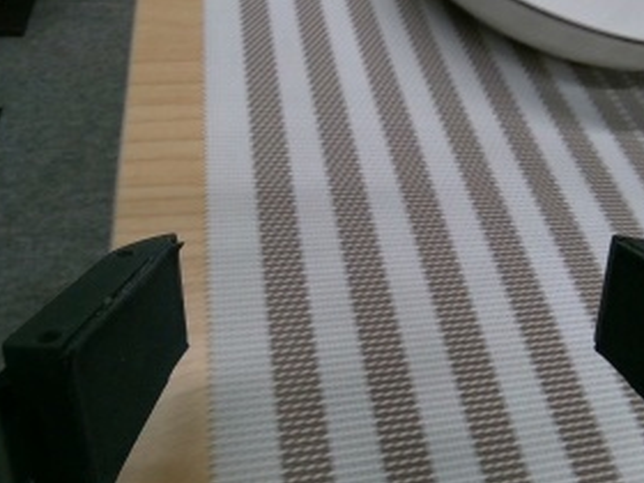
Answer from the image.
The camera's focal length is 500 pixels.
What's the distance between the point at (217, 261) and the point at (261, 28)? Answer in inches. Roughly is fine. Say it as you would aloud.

Four inches.

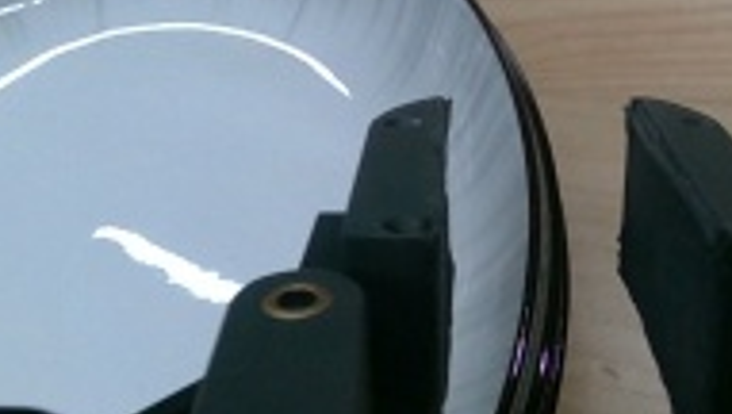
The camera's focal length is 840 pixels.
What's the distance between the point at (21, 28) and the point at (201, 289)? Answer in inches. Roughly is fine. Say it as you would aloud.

Three inches.

